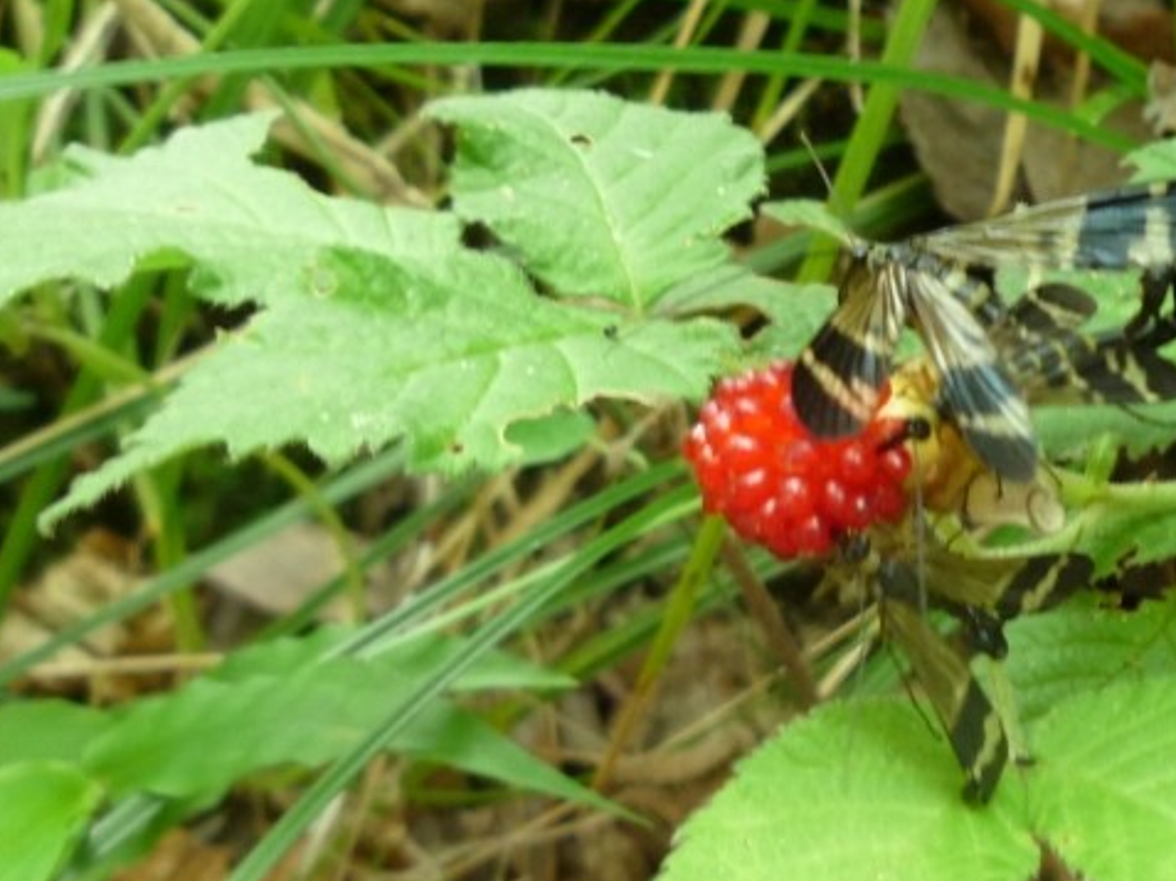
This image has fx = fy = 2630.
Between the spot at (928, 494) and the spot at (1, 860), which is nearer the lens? the spot at (928, 494)
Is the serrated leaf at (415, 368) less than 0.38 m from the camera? yes
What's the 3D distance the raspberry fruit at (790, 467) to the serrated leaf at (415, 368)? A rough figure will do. 0.03 m
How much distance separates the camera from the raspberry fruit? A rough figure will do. 0.19 m
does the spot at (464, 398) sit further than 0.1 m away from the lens yes
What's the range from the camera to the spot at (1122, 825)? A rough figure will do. 0.19 m
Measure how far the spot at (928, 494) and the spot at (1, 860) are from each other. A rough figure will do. 0.11 m
